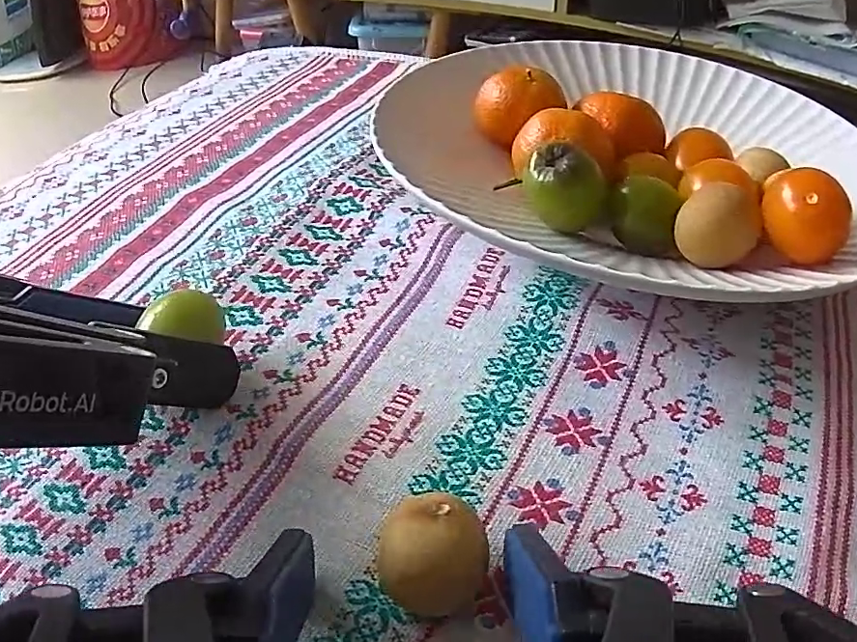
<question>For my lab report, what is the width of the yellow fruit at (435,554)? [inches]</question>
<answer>0.7</answer>
